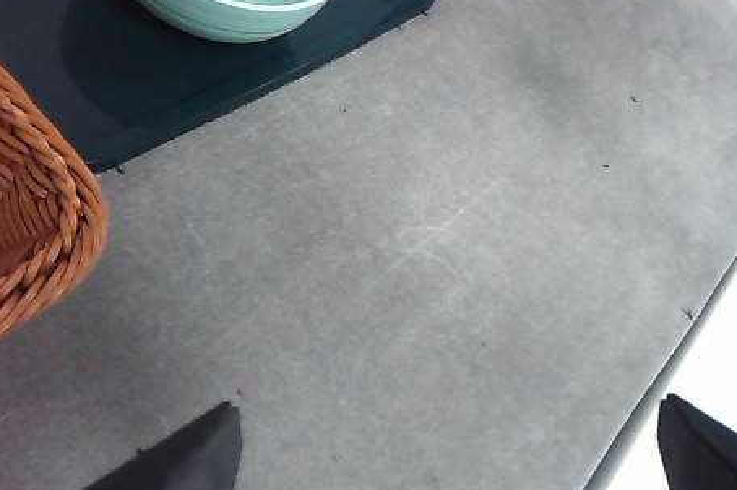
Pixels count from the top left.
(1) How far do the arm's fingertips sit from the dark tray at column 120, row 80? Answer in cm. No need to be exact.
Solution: 28 centimetres
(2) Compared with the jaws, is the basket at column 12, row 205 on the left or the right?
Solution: Left
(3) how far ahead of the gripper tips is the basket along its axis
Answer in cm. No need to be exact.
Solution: 14 centimetres
